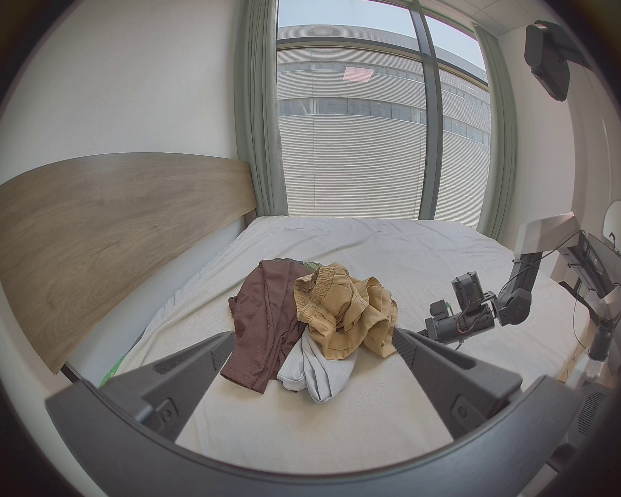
The distance from the camera to point x=420, y=132 is 1177 mm.
From the viewpoint of this photo, point x=242, y=239 is 913 mm away.
Of point x=233, y=229 and point x=370, y=153, nearest the camera position is point x=233, y=229.
Between point x=276, y=370 and point x=285, y=118, the one that lies farther from the camera is point x=285, y=118.
Looking through the camera, point x=379, y=157 is about 1281 mm away.
